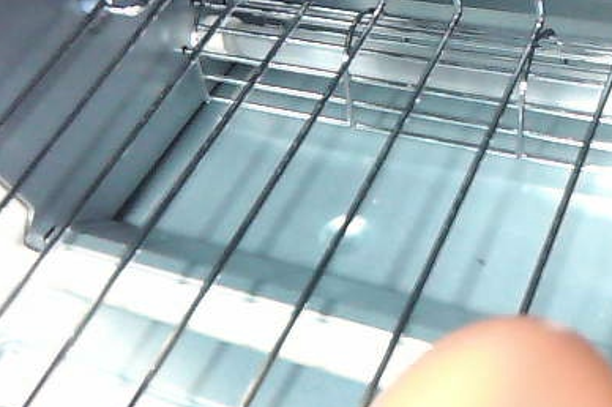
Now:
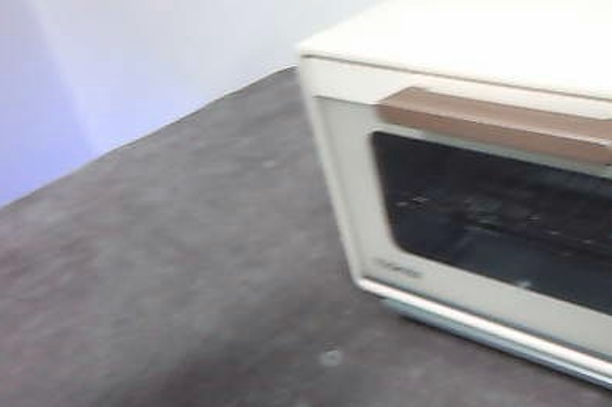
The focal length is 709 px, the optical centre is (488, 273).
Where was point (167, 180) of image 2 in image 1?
out of view
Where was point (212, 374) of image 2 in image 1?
out of view
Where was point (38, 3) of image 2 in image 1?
out of view
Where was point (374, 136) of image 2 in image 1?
out of view
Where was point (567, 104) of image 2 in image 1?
out of view
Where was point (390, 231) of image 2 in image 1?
out of view
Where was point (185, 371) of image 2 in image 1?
out of view
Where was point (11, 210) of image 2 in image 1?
out of view
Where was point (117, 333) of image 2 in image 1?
out of view
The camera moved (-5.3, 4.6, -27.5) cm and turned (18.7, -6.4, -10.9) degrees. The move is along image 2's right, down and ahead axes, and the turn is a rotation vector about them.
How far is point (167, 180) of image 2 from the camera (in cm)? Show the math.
Match in image 1: out of view, so can't triangulate
Depth ≈ 74.0 cm
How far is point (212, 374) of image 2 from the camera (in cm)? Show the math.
Match in image 1: out of view, so can't triangulate
Depth ≈ 49.5 cm
